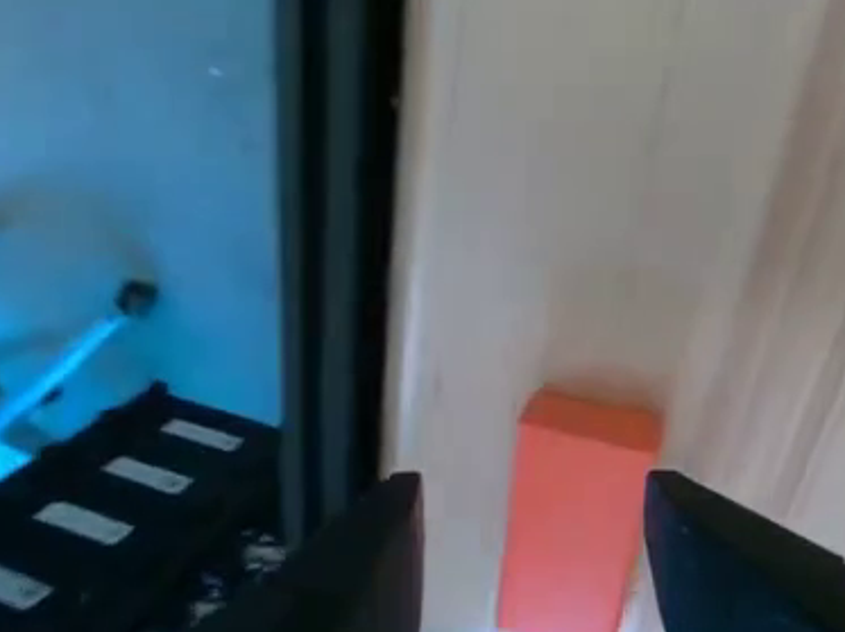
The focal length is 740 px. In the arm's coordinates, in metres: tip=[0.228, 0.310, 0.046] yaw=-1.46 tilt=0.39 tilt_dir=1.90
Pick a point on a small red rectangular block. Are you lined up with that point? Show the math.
Small red rectangular block: pixel (587, 442)
Where the gripper would land: (622, 373)
Offset right in the picture ~ -0.003 m
Offset up in the picture ~ -0.012 m
Picture right, in the arm's axes = (cos(yaw), sin(yaw)) = (cos(-1.46), sin(-1.46)) = (0.111, -0.994)
Picture up, in the arm's axes = (-sin(yaw), cos(yaw)) = (0.994, 0.111)
Move = offset right * picture right + offset up * picture up = -0.003 * (0.111, -0.994) + (-0.012) * (0.994, 0.111) = (-0.012, 0.002) m
Target = tip + move = (0.228, 0.310) + (-0.012, 0.002) = (0.216, 0.312) m
Distance to move = sqrt((-0.012)**2 + 0.002**2) = 0.012 m
Lined up (within 0.02 m)? 0.012 < 0.02, so yes
